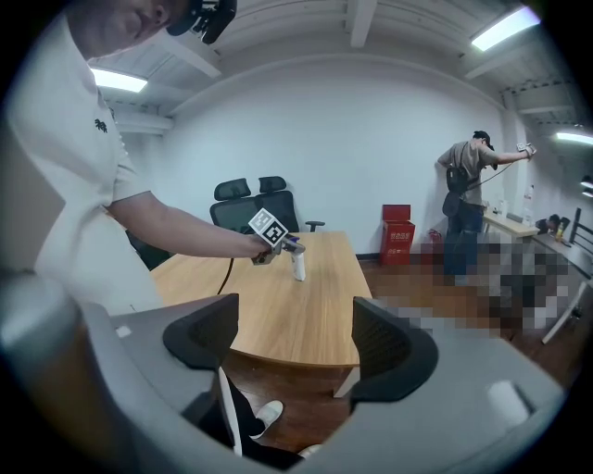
* **pixel (345, 113) distance to camera:** 110 cm
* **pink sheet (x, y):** can't see any pink sheet
